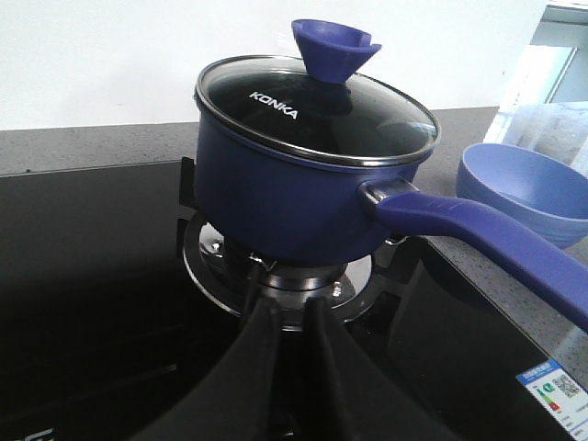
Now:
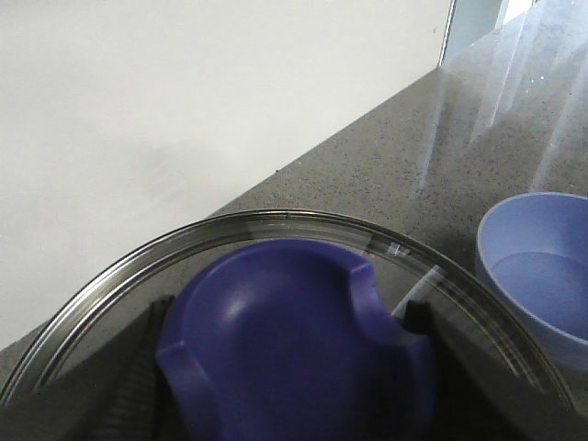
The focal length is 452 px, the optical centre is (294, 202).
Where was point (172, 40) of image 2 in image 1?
out of view
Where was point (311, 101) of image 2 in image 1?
[388, 74]
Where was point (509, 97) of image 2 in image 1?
[548, 138]
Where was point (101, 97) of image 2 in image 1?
out of view
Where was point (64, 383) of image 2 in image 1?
on the gripper
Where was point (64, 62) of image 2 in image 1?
out of view
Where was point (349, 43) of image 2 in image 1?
[429, 44]
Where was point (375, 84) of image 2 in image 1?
[442, 89]
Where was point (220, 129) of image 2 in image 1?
hidden
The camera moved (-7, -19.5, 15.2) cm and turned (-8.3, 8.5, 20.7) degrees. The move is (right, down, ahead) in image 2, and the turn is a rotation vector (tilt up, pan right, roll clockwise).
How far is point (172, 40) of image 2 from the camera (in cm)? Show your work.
Match in image 1: out of view, so can't triangulate
Estimated depth ≈ 33.8 cm
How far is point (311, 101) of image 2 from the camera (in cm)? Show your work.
Match in image 1: (388, 74)
Lens distortion: small
With the camera's turn undone = (388, 74) rotated by (8.3, -8.5, -20.7) degrees = (259, -11)
Parallax in y = -11 - 101 = -112 px
Pixels from centre = -11 - 202 = -213 px
Depth = (focal length * move down - pixels from centre * move ahead) / parallax = (452 * (-19.5) - (-213) * 15.2) / (-112) = (-8814 - (-3237.6)) / (-112) = -5576.4 / (-112) = 49.8 cm
